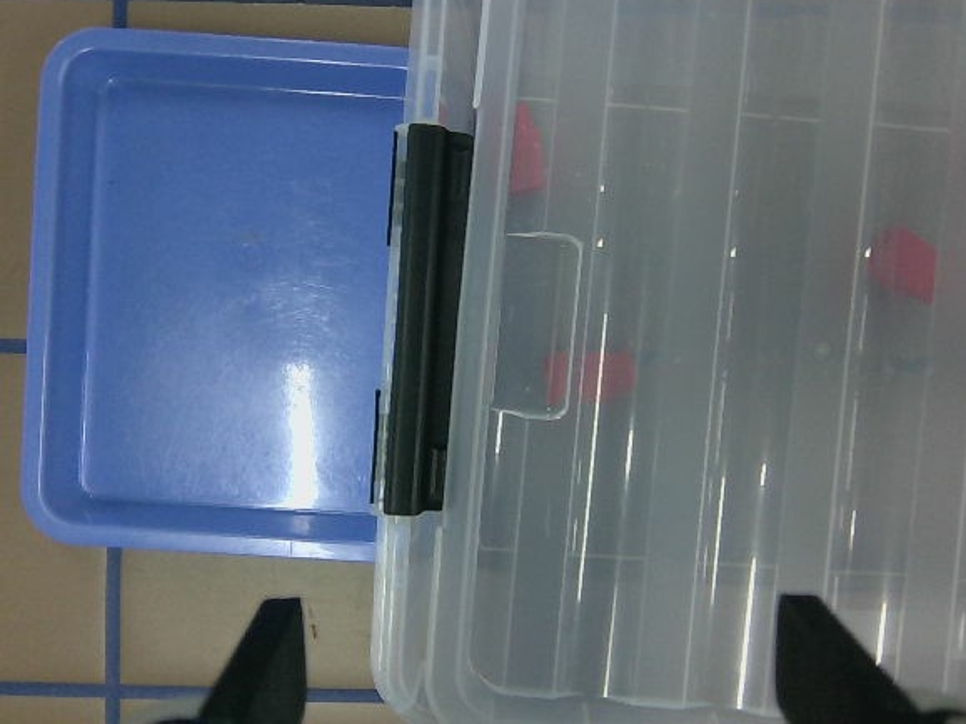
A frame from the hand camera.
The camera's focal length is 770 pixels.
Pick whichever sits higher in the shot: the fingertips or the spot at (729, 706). The fingertips are higher in the shot.
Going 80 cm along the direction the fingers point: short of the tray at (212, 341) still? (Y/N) N
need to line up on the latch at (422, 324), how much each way 4.1 cm to the left and 3.8 cm up to line up with the latch at (422, 324).
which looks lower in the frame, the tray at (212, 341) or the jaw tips In the frame, the jaw tips appear lower than the tray at (212, 341).
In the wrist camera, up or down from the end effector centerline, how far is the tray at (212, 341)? 1.0 cm up in the tool frame.
